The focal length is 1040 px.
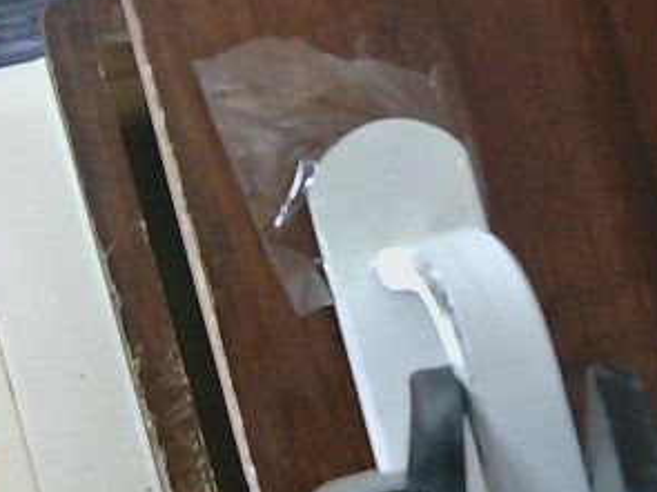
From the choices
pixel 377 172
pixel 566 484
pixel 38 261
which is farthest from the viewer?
pixel 38 261

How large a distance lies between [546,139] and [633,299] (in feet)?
0.122

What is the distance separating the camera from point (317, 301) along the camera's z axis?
191mm

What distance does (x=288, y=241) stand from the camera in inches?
7.43

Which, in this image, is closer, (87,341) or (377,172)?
(377,172)

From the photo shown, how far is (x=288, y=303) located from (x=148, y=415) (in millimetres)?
96

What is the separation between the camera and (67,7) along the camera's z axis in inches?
10.75

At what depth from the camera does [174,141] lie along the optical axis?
7.27 inches

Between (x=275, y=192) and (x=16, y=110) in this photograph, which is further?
(x=16, y=110)

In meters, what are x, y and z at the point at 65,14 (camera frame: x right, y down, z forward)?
(-0.067, -0.060, 0.274)

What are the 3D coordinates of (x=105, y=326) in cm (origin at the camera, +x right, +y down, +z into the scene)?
(-5.6, 2.0, 27.7)

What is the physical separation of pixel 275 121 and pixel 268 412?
5.2 cm

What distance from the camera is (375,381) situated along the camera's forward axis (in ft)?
0.598

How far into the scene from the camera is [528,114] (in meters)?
0.197

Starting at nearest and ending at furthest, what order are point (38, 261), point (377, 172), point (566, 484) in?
1. point (566, 484)
2. point (377, 172)
3. point (38, 261)

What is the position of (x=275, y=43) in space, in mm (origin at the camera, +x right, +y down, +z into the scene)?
(-10, -36, 187)

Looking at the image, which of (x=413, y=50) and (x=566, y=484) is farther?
(x=413, y=50)

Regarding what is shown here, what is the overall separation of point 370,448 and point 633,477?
0.248ft

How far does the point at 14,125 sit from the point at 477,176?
0.138 meters

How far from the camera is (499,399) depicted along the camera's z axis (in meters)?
0.150

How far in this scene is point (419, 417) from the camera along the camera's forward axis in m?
0.138

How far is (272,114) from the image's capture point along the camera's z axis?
0.186 metres
